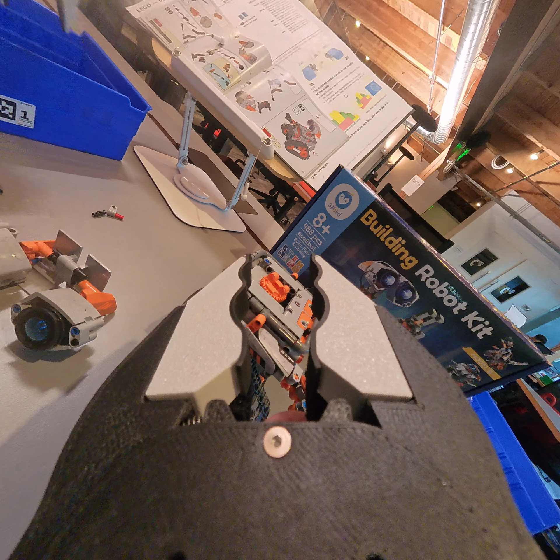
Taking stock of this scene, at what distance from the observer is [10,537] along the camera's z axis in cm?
12.0

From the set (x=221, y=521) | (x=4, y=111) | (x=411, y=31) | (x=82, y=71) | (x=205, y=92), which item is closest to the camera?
(x=221, y=521)

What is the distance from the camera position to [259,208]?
671 mm

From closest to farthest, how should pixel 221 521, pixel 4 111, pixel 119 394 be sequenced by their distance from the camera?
pixel 221 521, pixel 119 394, pixel 4 111

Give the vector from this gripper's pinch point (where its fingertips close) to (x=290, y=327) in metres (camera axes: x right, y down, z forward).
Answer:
(0.008, 0.053, 0.036)

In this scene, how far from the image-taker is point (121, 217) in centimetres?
30.8

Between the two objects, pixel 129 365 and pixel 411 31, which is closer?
pixel 129 365

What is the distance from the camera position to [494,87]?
296.8 cm

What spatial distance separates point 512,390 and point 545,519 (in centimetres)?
262.0

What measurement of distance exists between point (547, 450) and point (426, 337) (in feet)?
7.218

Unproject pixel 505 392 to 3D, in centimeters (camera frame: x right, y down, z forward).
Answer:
(210.1, 104.7, 219.4)

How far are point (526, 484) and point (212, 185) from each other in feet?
2.586

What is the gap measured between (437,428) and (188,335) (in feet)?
0.243

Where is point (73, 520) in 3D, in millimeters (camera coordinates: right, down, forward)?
(-35, 40, 40)

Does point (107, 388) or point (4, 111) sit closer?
point (107, 388)

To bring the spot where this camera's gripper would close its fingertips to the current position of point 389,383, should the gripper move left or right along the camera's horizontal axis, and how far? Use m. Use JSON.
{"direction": "right", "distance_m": 0.030}

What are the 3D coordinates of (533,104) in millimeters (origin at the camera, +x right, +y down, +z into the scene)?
(4059, -2819, 3769)

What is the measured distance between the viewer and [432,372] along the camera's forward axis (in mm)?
69

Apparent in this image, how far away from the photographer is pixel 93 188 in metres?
0.317

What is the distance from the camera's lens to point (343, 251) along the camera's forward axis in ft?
1.081

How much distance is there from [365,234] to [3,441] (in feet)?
1.183

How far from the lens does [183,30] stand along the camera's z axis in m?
0.384

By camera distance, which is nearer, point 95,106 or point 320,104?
point 95,106

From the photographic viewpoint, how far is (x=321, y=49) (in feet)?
1.437

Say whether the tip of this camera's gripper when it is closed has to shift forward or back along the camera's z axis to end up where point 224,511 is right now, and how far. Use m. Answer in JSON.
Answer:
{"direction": "back", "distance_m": 0.112}

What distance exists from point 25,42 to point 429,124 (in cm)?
343.1

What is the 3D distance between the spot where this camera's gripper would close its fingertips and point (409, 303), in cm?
22.6
